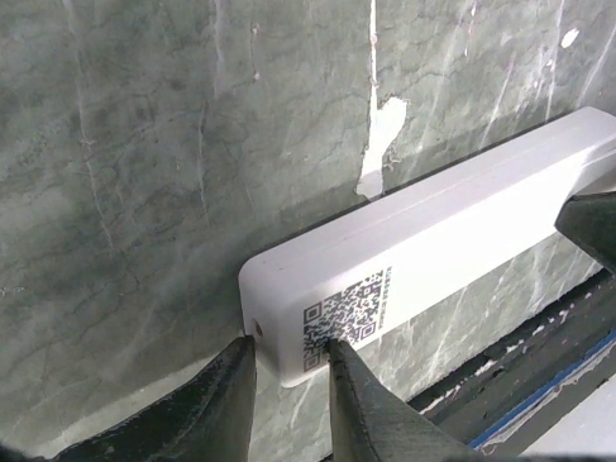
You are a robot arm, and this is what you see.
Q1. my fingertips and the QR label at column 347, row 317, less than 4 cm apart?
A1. yes

